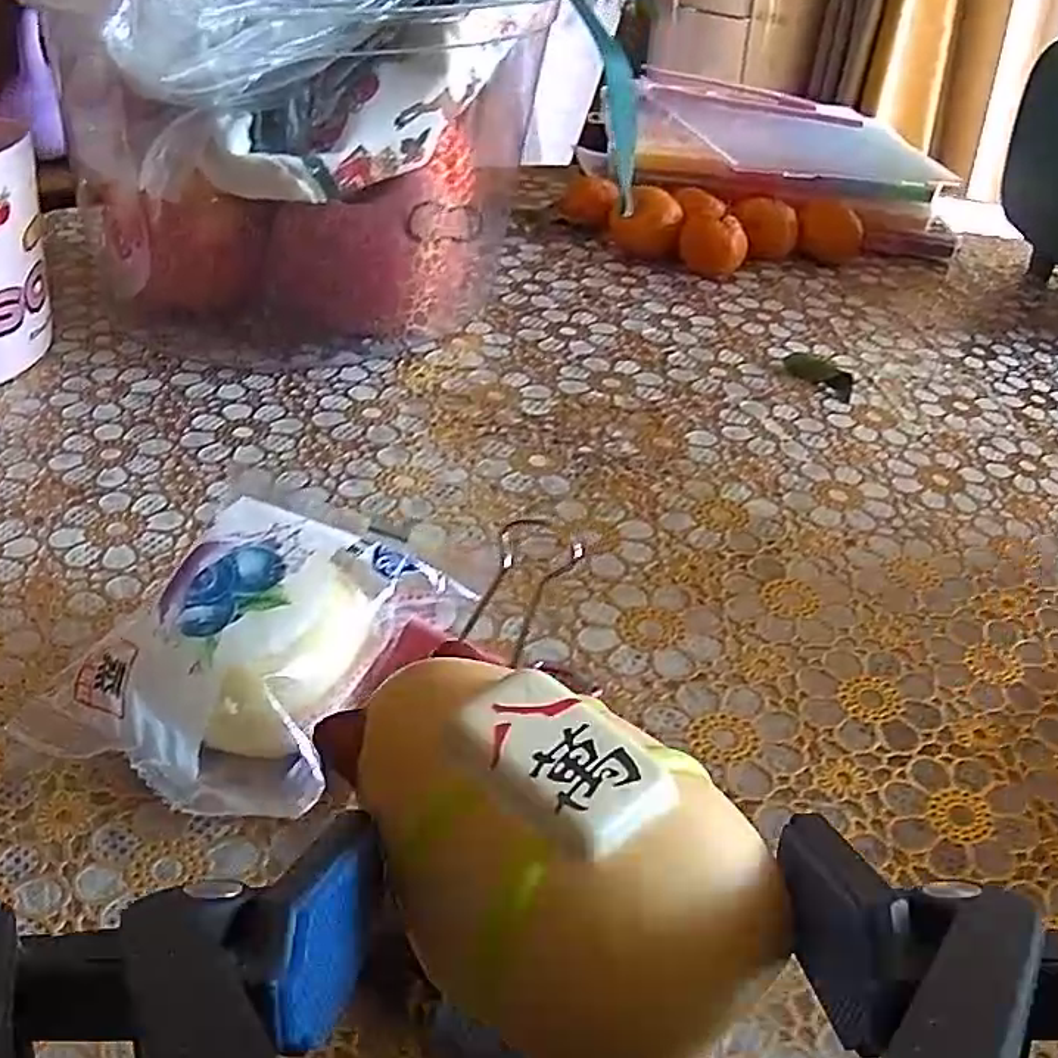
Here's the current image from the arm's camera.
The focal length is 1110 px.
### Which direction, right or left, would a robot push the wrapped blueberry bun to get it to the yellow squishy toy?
right

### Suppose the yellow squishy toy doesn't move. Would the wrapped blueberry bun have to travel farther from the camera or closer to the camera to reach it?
closer

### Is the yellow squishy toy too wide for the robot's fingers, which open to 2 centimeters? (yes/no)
yes

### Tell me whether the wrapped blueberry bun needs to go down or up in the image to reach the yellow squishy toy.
down

